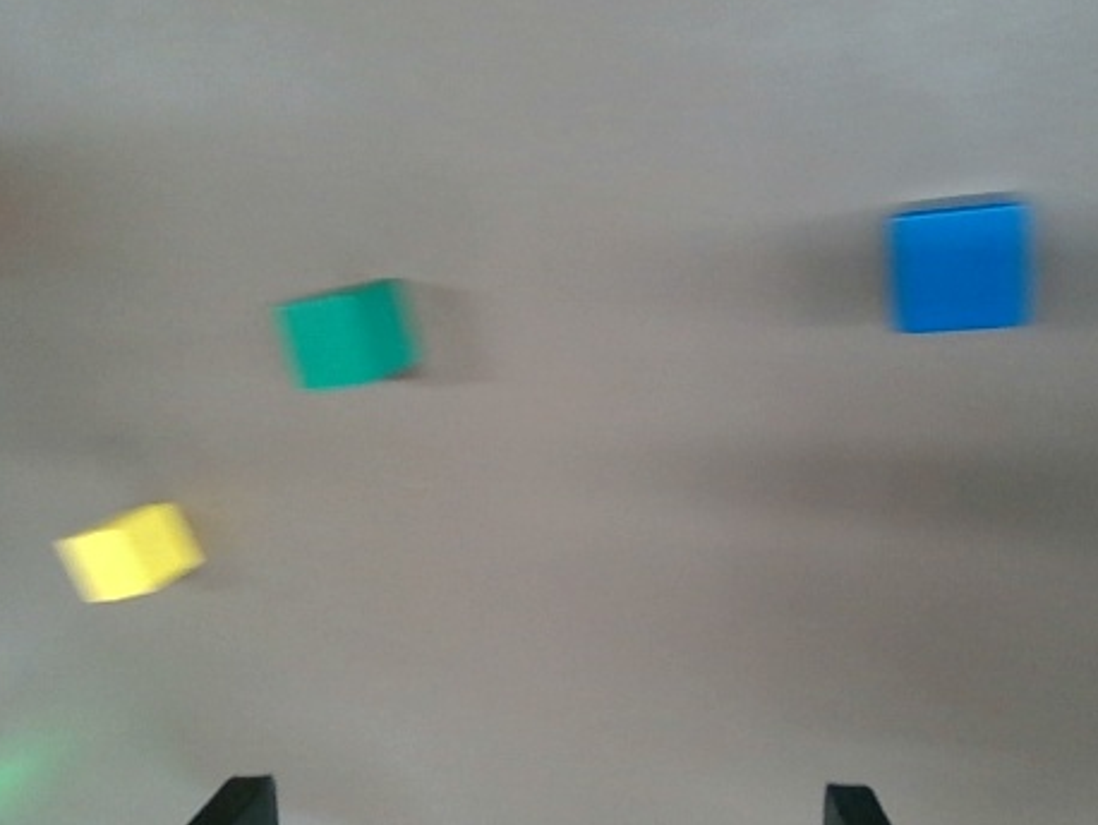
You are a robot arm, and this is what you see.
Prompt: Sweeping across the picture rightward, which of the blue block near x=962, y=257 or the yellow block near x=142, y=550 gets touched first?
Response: the yellow block

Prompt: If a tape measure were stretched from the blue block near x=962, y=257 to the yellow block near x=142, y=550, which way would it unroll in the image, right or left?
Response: left

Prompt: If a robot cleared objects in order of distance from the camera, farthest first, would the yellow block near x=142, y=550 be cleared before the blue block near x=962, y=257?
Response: yes

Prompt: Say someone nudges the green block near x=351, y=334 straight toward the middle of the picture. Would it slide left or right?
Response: right

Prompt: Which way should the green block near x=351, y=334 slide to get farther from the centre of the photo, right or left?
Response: left

